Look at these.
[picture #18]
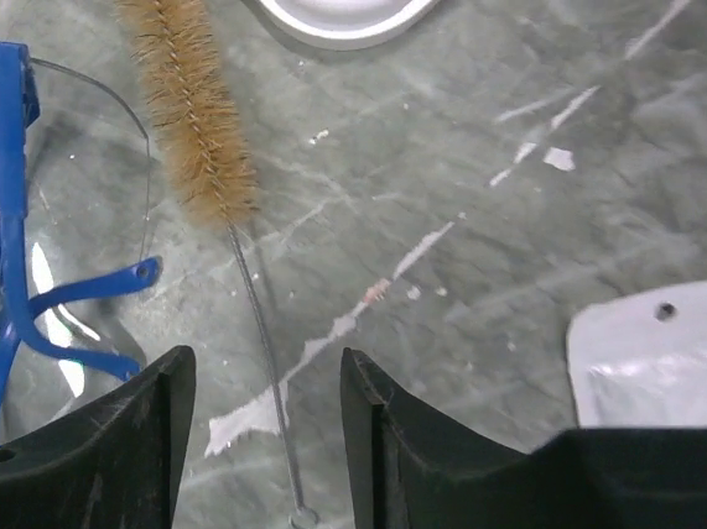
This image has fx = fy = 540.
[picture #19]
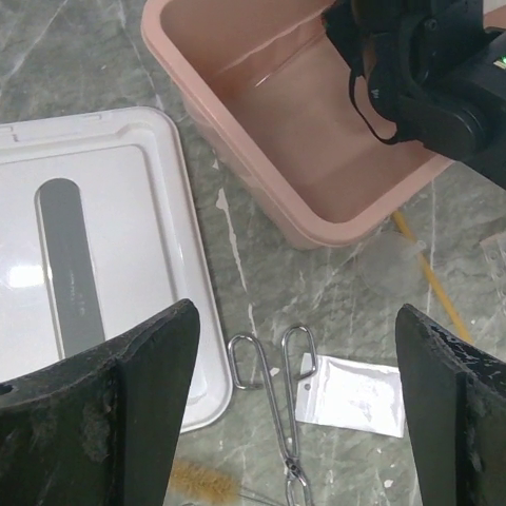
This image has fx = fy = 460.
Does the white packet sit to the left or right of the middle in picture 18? right
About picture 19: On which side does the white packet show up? right
